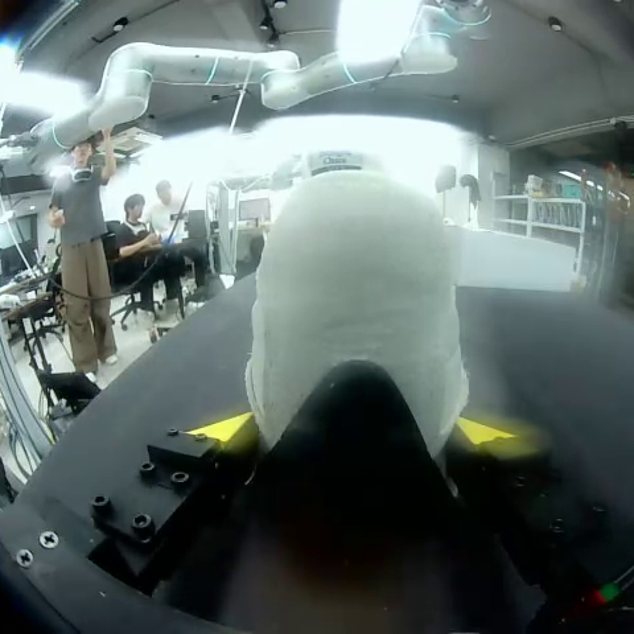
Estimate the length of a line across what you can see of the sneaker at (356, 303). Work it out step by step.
Actual size ~ 6.1 cm
Opposite edges: (256, 297), (456, 309)
Apparent size = sqrt((456 - 256)**2 + (309 - 297)**2) = 200 px
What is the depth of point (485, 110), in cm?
350.9
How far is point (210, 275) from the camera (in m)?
2.050
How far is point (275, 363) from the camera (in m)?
0.078
